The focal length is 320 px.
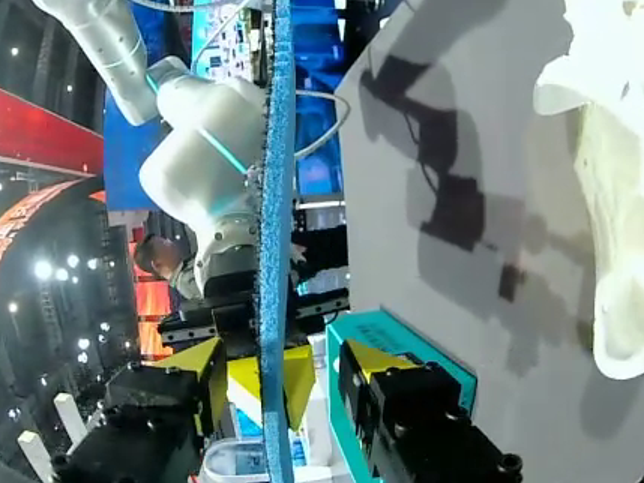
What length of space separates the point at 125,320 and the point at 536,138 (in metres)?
6.46

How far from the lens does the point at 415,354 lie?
498 mm

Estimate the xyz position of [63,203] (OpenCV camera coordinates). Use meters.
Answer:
(-4.099, -0.568, 3.816)

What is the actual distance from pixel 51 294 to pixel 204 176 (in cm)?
531.4

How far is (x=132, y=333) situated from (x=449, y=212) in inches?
250.80

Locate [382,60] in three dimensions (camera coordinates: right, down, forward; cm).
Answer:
(13.0, -37.0, 57.2)

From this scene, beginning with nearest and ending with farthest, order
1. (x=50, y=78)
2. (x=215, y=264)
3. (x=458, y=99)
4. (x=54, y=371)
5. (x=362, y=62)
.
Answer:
1. (x=215, y=264)
2. (x=458, y=99)
3. (x=362, y=62)
4. (x=50, y=78)
5. (x=54, y=371)

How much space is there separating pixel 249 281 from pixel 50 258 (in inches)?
210.61

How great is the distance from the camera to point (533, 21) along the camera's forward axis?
0.21m

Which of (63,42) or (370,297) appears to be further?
(63,42)

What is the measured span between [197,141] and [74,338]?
18.940 ft

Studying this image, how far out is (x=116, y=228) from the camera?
486.1 centimetres

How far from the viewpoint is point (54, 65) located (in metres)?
3.15

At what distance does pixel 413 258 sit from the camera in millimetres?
569

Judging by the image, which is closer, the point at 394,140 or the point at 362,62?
the point at 394,140

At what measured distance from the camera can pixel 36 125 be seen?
268.0cm

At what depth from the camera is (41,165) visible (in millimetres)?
2880

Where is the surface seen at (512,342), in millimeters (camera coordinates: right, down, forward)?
(230, 123, 318)

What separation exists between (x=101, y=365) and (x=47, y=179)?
3.52m

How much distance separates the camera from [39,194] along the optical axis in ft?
10.57

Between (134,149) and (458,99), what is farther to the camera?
(134,149)

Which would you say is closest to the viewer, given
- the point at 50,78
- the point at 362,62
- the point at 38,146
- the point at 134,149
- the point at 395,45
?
the point at 395,45

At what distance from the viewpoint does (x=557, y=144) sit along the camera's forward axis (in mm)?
233
